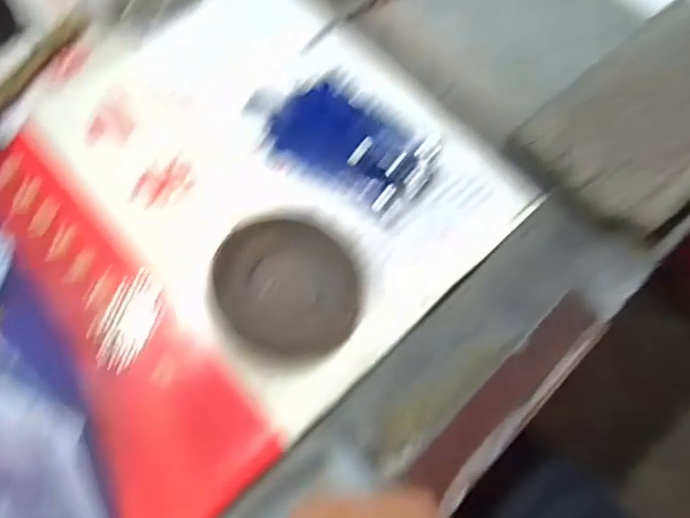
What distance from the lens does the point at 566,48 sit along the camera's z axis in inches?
20.23

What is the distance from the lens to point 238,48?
0.49m

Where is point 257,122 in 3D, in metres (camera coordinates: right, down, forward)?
(-0.078, -0.121, 0.453)

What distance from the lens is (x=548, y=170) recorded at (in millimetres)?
447

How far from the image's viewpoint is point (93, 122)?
444 mm

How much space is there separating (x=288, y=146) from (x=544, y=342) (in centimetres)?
25.5

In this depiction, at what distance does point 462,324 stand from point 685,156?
0.24 metres

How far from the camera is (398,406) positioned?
1.267 ft

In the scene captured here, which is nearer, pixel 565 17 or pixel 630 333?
pixel 565 17

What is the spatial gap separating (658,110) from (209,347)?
42.4 cm

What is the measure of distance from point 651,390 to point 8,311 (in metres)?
1.22

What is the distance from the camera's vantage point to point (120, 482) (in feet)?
1.16

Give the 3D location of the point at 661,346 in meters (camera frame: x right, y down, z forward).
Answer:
(0.638, 0.174, 1.160)

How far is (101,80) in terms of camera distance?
1.490ft

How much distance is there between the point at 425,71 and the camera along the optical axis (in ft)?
1.64

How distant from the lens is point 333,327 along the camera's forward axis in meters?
0.41

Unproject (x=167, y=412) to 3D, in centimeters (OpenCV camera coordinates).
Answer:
(-12.6, 10.8, 37.1)

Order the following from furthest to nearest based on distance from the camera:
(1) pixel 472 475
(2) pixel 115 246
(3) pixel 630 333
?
(3) pixel 630 333
(2) pixel 115 246
(1) pixel 472 475

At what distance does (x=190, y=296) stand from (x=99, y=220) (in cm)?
10.5

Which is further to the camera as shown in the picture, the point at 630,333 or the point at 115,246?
the point at 630,333

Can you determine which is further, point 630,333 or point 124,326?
point 630,333

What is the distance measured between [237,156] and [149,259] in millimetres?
114

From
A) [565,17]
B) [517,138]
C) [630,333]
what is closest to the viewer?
[517,138]
